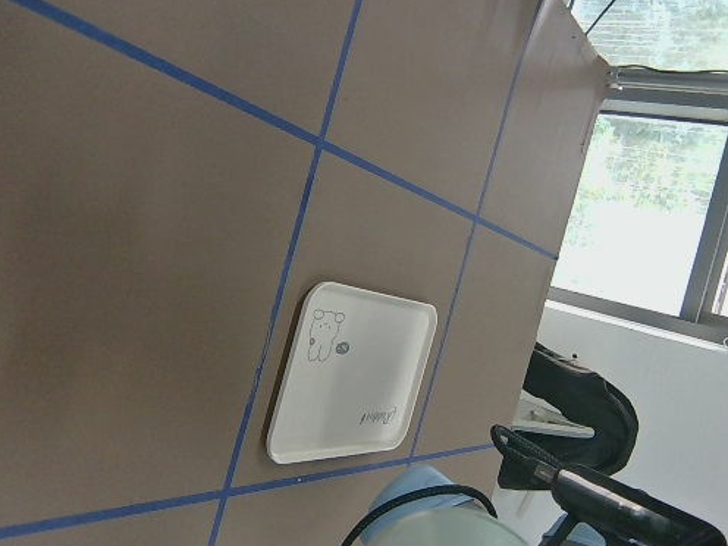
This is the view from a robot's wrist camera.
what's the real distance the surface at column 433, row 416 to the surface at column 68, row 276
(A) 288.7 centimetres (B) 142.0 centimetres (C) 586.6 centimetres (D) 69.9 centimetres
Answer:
D
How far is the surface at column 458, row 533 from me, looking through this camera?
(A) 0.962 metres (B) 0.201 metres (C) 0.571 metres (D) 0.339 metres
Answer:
B
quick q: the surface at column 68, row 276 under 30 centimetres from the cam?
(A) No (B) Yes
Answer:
A
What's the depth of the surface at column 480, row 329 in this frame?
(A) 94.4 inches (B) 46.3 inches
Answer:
B
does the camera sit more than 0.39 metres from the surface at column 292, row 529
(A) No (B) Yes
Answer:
B
